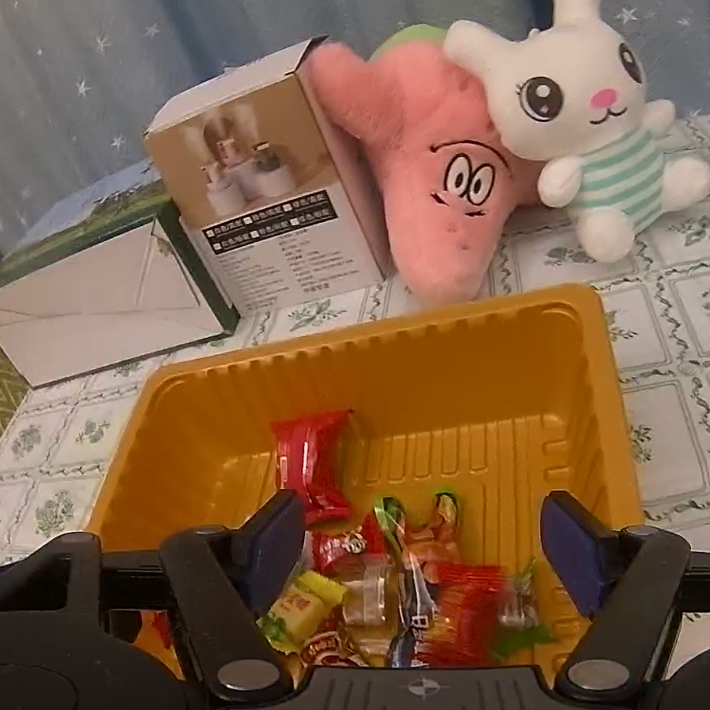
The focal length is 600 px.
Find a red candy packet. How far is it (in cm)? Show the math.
Location: (306, 443)
Endpoints: (309, 416), (320, 520)
Span in pixels = √((320 − 309)² + (520 − 416)²) = 105 px
Actual span ≈ 5.6 cm
Distance = focal length × actual span / span in pixels = 600 × 5.6 / 105 = 32.0 cm
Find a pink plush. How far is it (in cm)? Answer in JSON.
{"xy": [453, 184], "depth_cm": 40.5}
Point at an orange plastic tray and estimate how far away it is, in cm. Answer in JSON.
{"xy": [493, 400], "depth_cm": 31.3}
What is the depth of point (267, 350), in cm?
32.2
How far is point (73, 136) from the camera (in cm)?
78.7
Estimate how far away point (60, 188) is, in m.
0.893
